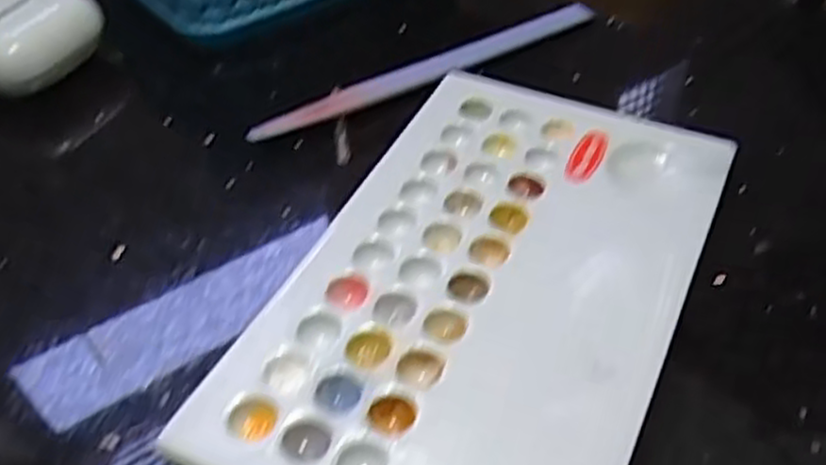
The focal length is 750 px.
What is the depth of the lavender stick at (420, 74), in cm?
25.6
